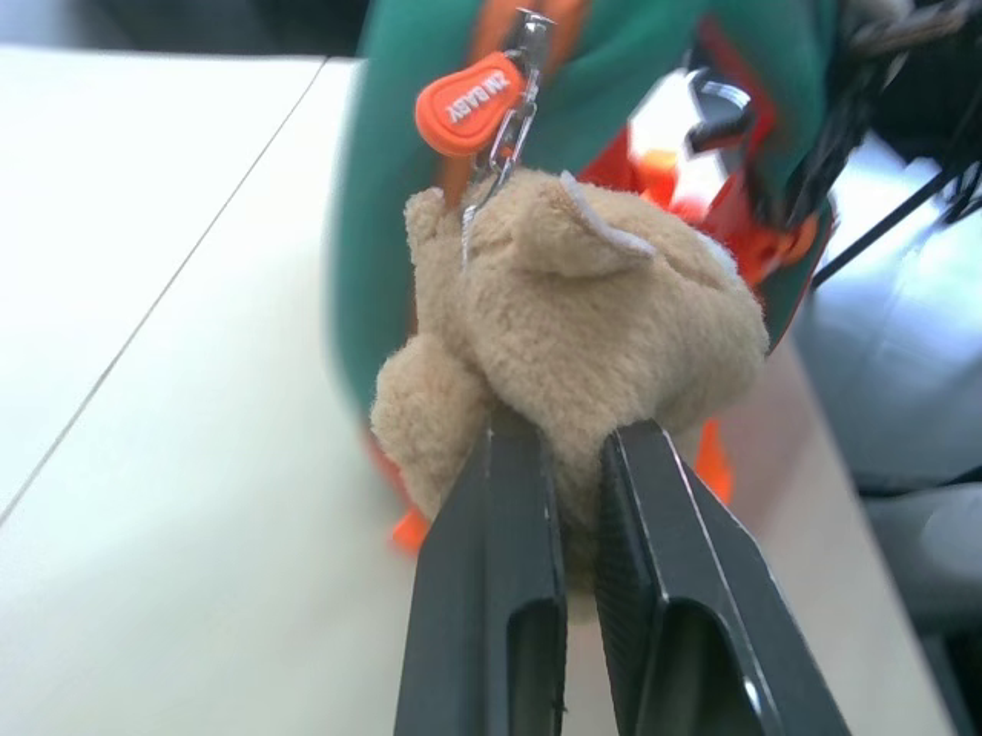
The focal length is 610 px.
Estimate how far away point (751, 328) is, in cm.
10.1
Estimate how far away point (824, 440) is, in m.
0.335
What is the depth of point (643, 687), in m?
0.064
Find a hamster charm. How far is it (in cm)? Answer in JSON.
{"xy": [585, 324], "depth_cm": 8.4}
